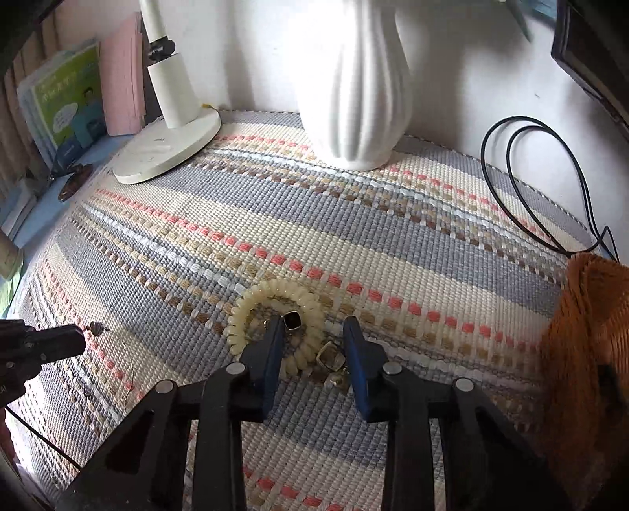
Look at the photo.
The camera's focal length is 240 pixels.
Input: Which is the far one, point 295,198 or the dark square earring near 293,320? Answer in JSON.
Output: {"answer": "point 295,198"}
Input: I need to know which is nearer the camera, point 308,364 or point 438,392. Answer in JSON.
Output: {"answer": "point 438,392"}
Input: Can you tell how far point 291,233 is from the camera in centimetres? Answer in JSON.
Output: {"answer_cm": 16.3}
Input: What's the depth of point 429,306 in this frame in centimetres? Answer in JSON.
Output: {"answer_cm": 13.2}
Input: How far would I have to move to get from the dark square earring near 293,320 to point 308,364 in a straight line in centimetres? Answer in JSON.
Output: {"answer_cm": 2.5}
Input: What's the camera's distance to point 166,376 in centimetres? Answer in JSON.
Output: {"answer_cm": 11.3}
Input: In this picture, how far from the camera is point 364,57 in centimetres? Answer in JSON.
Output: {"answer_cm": 11.1}
